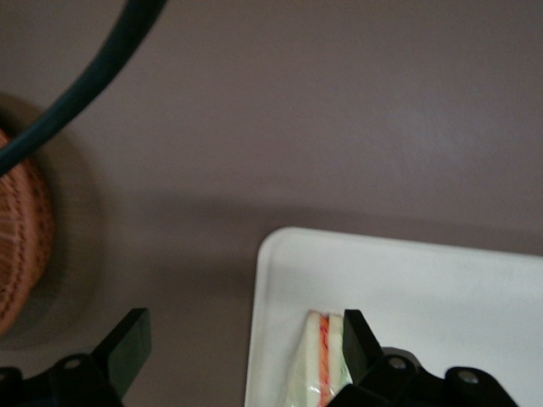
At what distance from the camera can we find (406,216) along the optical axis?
30.2 centimetres

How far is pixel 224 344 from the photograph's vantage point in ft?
1.136

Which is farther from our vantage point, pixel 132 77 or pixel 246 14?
pixel 132 77

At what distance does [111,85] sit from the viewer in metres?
0.331

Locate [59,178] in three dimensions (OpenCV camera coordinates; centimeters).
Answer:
(-22.9, -3.2, 35.0)

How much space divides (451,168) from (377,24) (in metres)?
0.143

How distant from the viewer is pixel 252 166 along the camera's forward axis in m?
0.318

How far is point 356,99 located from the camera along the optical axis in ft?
0.971

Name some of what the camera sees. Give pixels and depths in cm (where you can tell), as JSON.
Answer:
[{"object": "tray", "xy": [423, 289], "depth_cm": 30.7}, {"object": "dark cable", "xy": [85, 86]}, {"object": "sandwich", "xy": [321, 359], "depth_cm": 29.6}, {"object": "basket", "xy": [21, 247], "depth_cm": 30.4}]

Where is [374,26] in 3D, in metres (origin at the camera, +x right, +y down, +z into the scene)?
(0.088, -0.159, 0.286)

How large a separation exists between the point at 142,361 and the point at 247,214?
0.195 m

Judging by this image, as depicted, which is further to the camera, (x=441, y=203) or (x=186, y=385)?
(x=186, y=385)

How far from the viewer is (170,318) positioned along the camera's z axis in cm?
35.2

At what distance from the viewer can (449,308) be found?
0.306 metres

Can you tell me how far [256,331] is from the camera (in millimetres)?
330

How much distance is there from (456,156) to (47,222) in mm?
402

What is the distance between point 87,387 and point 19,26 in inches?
15.74

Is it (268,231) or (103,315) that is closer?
(268,231)
